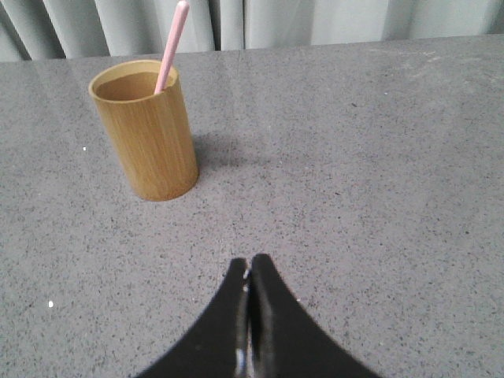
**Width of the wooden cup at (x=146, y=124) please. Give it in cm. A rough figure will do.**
~8 cm

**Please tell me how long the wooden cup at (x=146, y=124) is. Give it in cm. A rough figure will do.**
~15 cm

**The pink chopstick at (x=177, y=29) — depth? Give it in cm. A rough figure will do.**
~29 cm

